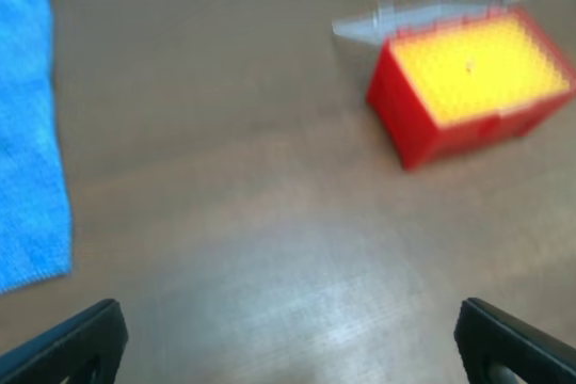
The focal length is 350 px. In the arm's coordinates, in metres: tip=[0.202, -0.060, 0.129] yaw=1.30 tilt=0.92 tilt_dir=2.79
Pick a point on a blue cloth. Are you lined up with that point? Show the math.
Blue cloth: pixel (8, 202)
Where the gripper would land if it went straight down: (269, 340)
Error right in the picture ≈ -0.192 m
Error up in the picture ≈ 0.082 m
Picture right, in the arm's axes = (cos(yaw), sin(yaw)) = (cos(1.30), sin(1.30)) = (0.267, 0.964)
Picture up, in the arm's axes = (-sin(yaw), cos(yaw)) = (-0.964, 0.267)
Move = error right × picture right + error up × picture up = -0.192 × (0.267, 0.964) + 0.082 × (-0.964, 0.267) = (-0.130, -0.163) m
Goal = tip + move = (0.202, -0.060) + (-0.130, -0.163) = (0.072, -0.223) m
Distance to move = √((-0.130)² + (-0.163)²) = 0.208 m
Lined up (within 0.02 m)? 0.208 ≥ 0.02, so no
